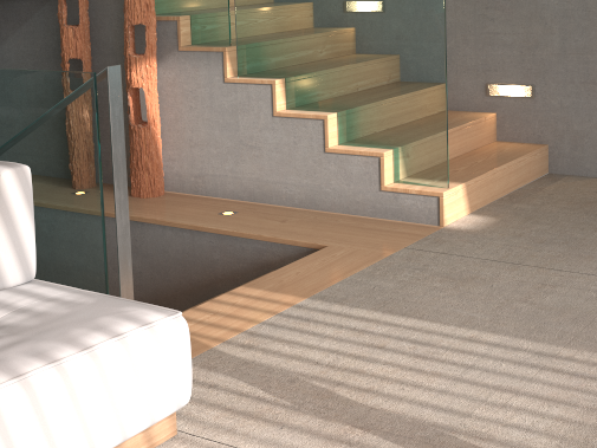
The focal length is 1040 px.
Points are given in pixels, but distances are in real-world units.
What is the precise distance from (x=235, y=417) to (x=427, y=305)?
3.86 feet

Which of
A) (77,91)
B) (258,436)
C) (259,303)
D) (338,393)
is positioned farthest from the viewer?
(259,303)

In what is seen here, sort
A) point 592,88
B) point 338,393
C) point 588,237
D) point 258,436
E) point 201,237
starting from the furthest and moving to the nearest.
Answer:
point 592,88
point 201,237
point 588,237
point 338,393
point 258,436

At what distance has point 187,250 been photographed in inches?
214

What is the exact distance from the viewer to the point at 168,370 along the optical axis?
9.52 ft

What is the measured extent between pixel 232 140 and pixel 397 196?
105 cm

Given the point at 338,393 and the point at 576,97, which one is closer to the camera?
the point at 338,393

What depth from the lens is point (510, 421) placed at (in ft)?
10.2

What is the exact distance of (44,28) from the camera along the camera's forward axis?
6.45 metres

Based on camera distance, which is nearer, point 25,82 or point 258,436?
point 258,436

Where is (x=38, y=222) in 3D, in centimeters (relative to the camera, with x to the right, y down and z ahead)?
(-96, 0, 382)

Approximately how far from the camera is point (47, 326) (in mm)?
2788

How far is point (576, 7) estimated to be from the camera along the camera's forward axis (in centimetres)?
602

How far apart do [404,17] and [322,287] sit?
1582 mm

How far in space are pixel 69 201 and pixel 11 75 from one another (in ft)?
1.70

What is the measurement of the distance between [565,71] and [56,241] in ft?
11.6

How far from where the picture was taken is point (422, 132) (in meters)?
5.26

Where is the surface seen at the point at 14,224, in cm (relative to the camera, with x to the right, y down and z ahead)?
(-86, 0, 315)

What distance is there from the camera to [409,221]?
5.32m

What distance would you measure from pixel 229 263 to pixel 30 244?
215 centimetres

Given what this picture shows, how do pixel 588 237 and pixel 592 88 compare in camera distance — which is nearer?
pixel 588 237

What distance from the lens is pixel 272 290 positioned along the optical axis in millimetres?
4323

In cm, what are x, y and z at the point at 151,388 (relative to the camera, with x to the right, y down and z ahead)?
(-39, 44, 285)
